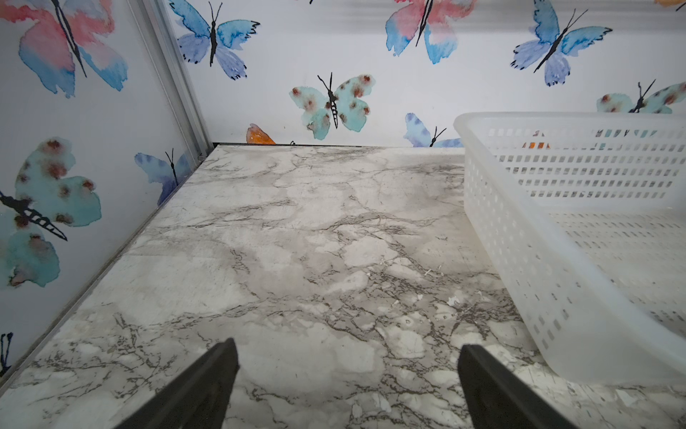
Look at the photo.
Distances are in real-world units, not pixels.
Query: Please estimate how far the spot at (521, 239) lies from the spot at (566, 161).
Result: 191 millimetres
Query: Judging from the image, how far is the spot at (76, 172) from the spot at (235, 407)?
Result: 310 millimetres
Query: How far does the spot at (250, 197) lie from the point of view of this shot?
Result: 332 millimetres
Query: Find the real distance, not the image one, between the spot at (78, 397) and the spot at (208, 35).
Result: 440 millimetres
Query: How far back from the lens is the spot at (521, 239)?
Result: 177 millimetres
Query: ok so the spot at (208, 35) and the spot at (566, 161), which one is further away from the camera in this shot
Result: the spot at (208, 35)
